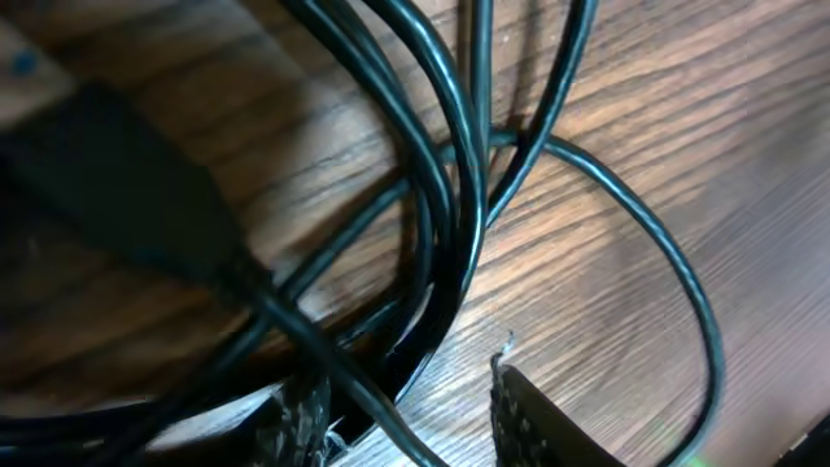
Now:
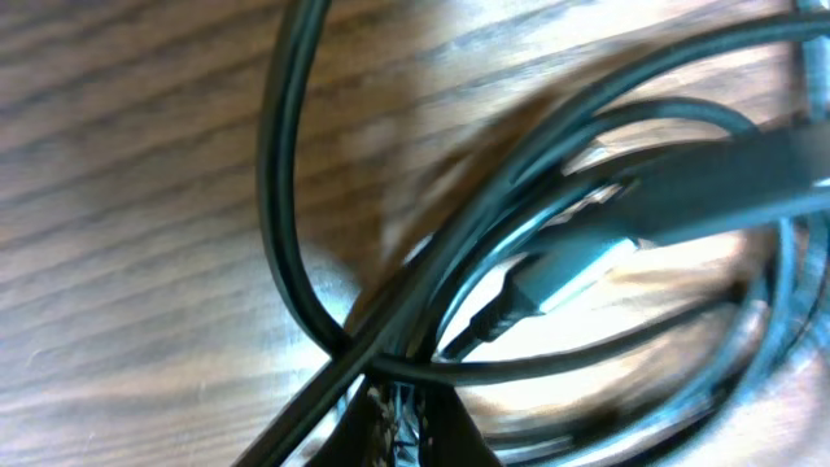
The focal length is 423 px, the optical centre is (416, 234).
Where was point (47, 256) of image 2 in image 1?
out of view
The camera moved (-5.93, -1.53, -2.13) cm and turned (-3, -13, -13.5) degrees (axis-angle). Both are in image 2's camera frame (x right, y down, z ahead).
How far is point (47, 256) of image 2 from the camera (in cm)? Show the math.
In image 1: out of view, so can't triangulate
Depth ~ 8.4 cm
